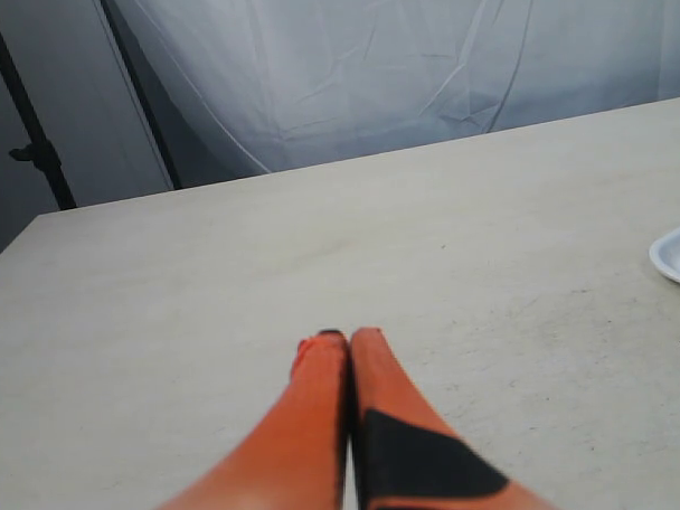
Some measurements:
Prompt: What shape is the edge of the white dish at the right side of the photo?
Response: Curved and rounded

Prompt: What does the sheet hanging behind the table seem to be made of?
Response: It seems to be made of thin plastic or fabric.

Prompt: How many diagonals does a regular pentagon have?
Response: A regular pentagon has five diagonals.

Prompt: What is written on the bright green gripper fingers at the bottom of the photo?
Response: The gripper fingers are orange and black rather than green, and no writing is visible on them.

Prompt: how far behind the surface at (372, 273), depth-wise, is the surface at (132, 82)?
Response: 29.7cm

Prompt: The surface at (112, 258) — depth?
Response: 59.9cm

